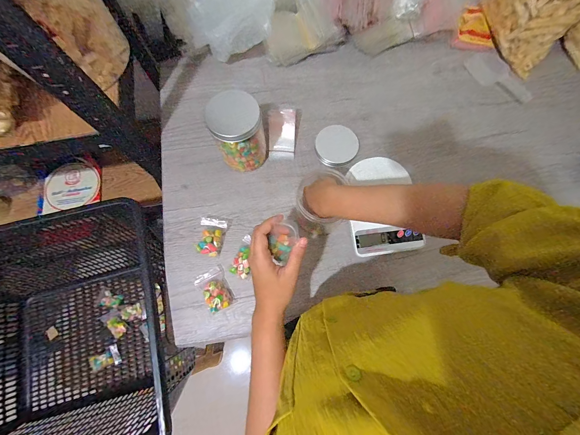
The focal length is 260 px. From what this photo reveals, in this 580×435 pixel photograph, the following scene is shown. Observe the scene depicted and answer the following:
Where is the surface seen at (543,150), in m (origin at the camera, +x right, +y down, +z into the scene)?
(0.537, -0.143, 0.554)

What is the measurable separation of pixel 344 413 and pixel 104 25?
61.3cm

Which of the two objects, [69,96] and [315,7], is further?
[315,7]

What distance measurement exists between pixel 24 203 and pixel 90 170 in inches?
9.22

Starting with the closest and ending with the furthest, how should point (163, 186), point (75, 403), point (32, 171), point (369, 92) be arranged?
point (163, 186), point (369, 92), point (75, 403), point (32, 171)

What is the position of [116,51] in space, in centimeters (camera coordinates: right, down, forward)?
(-30.6, -29.2, 46.0)

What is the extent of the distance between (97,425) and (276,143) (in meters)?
0.716

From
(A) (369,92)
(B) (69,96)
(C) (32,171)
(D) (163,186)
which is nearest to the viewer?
(B) (69,96)

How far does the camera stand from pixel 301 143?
1.782ft

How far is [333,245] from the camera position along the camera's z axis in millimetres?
485

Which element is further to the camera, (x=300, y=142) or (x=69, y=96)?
(x=300, y=142)

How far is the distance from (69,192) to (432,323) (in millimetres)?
1025

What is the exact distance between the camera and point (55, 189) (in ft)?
2.684

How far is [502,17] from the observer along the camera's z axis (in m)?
0.550

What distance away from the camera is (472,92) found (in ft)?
1.941

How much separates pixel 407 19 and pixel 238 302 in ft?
2.275

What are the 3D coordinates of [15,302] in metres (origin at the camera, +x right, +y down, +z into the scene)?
(-0.750, 0.233, 0.714)

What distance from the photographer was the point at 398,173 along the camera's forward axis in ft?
1.591

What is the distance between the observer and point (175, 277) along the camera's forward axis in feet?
1.541

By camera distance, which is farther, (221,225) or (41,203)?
(41,203)

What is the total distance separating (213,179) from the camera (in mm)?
532

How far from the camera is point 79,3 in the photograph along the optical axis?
1.241 feet

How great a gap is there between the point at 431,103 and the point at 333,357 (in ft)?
1.935
